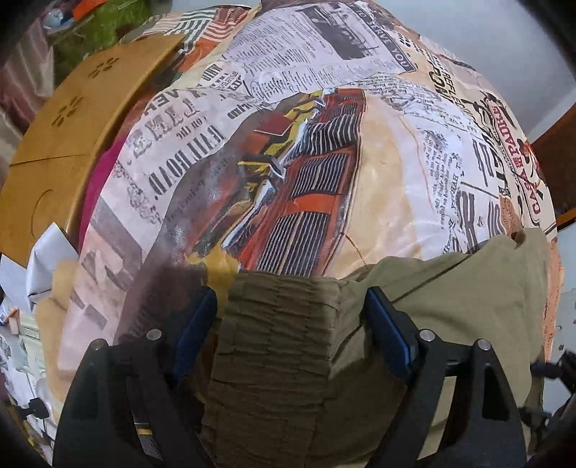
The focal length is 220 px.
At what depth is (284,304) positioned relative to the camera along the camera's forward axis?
0.10 meters

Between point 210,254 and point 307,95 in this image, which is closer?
point 210,254

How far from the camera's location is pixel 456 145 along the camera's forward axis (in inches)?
6.26

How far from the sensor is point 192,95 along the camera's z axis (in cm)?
13.3

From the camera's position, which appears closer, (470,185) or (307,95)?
(470,185)

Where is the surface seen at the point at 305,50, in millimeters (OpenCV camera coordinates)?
(23, -260, 238)

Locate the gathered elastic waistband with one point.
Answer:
(277, 345)

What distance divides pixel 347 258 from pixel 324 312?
0.140 ft

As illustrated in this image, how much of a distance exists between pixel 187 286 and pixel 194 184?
2.49 inches

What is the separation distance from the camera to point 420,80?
262 millimetres

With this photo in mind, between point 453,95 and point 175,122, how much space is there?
0.45m

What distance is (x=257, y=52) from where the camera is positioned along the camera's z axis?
0.23 m

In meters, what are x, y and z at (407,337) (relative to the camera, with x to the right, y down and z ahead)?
(0.044, 0.039, 0.068)

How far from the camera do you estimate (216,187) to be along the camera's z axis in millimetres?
137

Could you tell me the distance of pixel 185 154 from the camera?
5.04 inches

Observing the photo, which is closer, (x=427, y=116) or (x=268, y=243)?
(x=268, y=243)

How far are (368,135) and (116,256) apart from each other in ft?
0.67

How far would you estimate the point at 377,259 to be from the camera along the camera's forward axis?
13.1cm
